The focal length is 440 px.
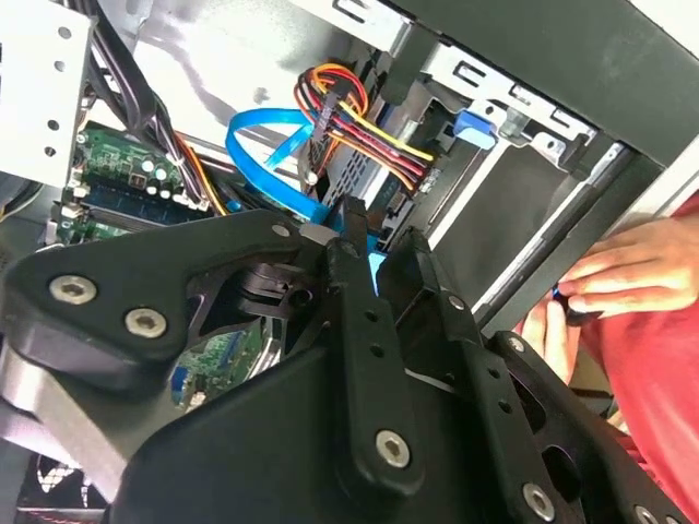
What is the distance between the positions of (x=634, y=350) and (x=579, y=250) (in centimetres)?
58.2

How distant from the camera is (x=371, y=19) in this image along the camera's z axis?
133 millimetres

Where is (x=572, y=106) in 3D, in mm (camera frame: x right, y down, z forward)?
(83, -57, 159)

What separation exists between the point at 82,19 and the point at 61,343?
0.362ft

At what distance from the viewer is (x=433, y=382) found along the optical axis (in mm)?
93

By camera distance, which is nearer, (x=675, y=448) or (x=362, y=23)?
(x=362, y=23)

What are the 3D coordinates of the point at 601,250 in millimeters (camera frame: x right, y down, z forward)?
(256, -10, 434)

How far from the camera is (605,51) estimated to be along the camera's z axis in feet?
0.48

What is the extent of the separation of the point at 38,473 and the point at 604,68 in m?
0.43

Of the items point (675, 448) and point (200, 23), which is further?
point (675, 448)

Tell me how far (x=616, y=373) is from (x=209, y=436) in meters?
0.79

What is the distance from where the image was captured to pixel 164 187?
311 millimetres

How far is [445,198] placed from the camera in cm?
19.9

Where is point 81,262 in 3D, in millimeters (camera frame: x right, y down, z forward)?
(-45, 0, 73)

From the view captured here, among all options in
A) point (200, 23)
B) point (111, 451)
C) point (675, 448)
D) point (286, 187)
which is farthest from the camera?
point (675, 448)

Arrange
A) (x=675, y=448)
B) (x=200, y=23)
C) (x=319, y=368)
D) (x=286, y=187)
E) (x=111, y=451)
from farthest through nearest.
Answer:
(x=675, y=448) > (x=200, y=23) > (x=286, y=187) > (x=319, y=368) > (x=111, y=451)

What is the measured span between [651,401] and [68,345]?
766 mm

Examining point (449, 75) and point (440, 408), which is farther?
point (449, 75)

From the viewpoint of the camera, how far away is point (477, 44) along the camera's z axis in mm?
139

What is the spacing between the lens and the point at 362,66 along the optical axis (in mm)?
257

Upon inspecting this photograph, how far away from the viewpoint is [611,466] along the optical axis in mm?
88

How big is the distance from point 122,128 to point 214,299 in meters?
0.24

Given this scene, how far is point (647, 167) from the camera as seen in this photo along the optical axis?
0.599 feet
